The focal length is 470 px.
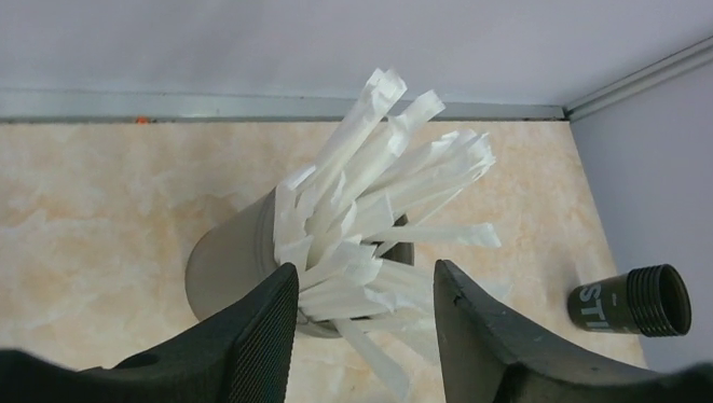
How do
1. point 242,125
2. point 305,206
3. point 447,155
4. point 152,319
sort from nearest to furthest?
point 305,206
point 447,155
point 152,319
point 242,125

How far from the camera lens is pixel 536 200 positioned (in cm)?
68.0

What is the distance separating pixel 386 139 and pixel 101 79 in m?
0.270

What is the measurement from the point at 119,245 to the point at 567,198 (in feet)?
2.103

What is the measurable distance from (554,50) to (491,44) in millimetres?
116

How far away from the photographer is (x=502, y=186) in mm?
642

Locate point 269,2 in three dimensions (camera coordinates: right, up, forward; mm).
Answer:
(-63, 144, 340)

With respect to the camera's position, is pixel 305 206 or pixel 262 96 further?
pixel 262 96

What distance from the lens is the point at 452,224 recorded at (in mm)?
564

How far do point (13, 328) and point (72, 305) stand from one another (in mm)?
35

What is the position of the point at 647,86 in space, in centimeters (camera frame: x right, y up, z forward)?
(47.3, 18.6, 74.4)

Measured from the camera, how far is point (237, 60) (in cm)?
40.7

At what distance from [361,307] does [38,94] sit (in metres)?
0.303

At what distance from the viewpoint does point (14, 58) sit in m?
0.321

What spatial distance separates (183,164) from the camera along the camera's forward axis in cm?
39.6

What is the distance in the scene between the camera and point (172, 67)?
0.389m

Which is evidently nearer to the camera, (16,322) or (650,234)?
(16,322)

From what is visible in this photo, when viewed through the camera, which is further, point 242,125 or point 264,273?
point 242,125

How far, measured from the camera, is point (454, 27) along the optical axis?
448 millimetres

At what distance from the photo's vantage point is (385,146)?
0.233 metres

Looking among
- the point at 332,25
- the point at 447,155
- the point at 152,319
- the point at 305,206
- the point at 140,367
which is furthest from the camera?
the point at 332,25

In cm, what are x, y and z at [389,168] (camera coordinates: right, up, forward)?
(1.9, 1.8, 25.9)

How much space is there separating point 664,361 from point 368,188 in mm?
785
